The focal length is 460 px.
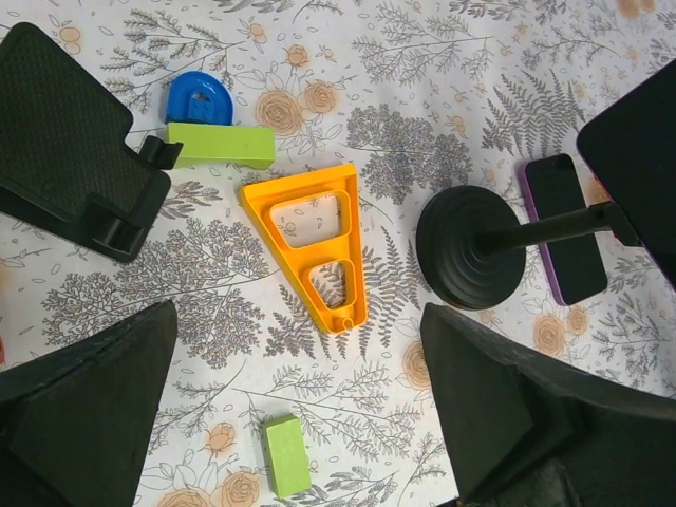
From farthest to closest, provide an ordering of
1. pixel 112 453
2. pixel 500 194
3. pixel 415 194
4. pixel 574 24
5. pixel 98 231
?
pixel 574 24 → pixel 500 194 → pixel 415 194 → pixel 98 231 → pixel 112 453

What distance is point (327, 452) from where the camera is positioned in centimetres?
33.9

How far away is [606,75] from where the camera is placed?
54.7 cm

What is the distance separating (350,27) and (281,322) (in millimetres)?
266

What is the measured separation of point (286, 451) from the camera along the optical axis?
313 millimetres

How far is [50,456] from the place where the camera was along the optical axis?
0.242 feet

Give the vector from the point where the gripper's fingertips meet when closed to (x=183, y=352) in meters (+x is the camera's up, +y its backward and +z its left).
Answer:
(-0.048, -0.157, 0.093)

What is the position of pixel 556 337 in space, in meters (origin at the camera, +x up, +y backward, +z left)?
(-0.081, -0.453, -0.210)

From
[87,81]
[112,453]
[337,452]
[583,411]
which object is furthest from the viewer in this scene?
[337,452]

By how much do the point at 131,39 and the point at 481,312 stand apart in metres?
0.363

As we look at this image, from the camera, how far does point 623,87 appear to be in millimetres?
557

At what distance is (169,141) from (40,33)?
111 mm

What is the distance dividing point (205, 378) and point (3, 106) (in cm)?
20.3

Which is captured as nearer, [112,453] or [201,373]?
[112,453]

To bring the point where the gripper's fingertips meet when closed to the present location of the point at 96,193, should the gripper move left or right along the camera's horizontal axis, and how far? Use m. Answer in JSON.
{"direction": "left", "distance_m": 0.111}

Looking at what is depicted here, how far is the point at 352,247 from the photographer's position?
0.364 meters

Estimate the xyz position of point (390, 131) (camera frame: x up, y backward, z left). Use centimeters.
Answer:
(10.8, -40.6, -4.5)

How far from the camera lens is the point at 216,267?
1.062 ft

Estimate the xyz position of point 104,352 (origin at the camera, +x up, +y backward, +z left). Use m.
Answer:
(-0.022, -0.095, 0.051)

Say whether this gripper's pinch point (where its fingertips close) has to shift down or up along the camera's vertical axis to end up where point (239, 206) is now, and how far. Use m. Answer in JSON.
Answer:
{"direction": "up", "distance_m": 0.056}

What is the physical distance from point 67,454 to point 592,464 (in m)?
0.087

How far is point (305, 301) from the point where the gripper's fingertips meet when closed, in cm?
19.4

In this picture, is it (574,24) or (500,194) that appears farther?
(574,24)

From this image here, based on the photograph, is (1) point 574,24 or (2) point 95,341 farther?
(1) point 574,24

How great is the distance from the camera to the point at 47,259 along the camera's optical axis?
0.911ft

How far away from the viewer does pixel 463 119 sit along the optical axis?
44.4 cm

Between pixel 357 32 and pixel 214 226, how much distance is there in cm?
22.2
